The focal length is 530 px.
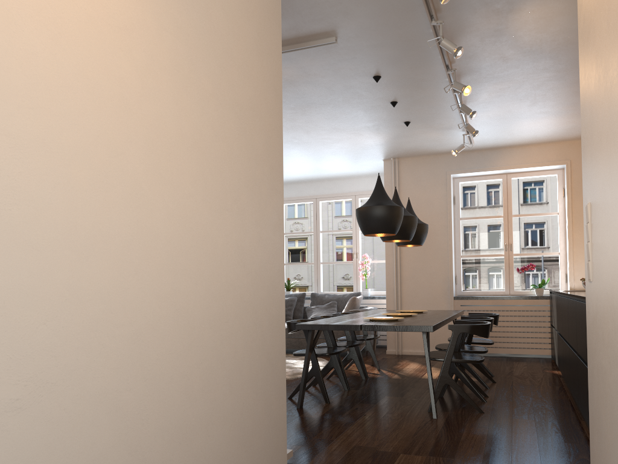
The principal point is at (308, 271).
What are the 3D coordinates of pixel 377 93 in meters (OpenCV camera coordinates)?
(0.65, -1.68, 5.05)

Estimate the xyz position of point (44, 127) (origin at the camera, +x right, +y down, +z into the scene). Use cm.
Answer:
(-65, -36, 132)

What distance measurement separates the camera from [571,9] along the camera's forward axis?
139 inches

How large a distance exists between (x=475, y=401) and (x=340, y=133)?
346 cm

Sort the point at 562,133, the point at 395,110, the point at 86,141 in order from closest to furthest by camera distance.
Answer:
the point at 86,141 → the point at 395,110 → the point at 562,133

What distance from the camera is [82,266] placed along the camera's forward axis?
1424mm

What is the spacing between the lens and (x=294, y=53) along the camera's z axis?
163 inches

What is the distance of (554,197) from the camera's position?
53.2m

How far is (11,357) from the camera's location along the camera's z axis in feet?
4.00

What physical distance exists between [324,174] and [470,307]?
3.15 meters

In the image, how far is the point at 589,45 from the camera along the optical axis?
1.90 meters

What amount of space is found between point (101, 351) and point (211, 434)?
26.9 inches

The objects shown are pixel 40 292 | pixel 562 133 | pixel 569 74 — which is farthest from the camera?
pixel 562 133

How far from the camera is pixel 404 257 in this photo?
756 cm

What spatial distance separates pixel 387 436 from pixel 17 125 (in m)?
2.87

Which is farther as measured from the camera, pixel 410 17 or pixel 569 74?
pixel 569 74

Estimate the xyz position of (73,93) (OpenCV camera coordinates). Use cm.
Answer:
(-62, -47, 141)

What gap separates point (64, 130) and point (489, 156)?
6.66 metres

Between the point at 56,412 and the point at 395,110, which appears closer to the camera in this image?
the point at 56,412

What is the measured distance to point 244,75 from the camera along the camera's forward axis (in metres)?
2.32

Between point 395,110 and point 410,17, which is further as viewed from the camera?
point 395,110

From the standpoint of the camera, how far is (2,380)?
119 cm

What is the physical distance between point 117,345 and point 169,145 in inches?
27.2
